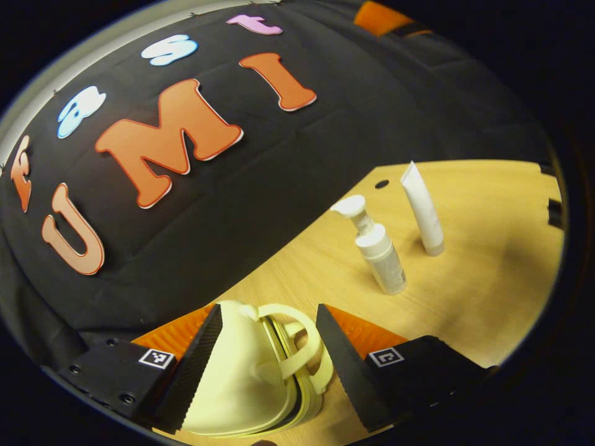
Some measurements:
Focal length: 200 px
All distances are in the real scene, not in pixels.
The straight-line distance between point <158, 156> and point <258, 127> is 31 centimetres.
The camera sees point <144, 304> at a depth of 51 centimetres.
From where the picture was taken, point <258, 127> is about 53 centimetres away.
